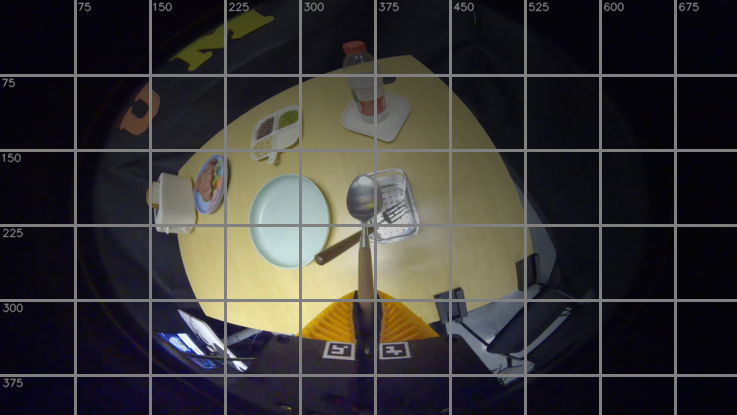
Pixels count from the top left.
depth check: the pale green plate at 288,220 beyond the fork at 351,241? Yes.
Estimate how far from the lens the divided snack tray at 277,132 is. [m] 0.390 m.
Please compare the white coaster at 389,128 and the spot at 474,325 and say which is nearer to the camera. The white coaster at 389,128.
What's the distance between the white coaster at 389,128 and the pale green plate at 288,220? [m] 0.303 m.
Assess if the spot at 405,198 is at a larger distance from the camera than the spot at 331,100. No.
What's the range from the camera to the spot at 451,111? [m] 0.343 m.
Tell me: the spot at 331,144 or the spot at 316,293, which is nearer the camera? The spot at 316,293.
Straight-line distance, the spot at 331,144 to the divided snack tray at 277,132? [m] 0.171 m.
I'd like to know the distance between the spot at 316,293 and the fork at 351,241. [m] 0.213 m.
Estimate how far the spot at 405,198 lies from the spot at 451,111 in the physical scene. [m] 0.271 m.
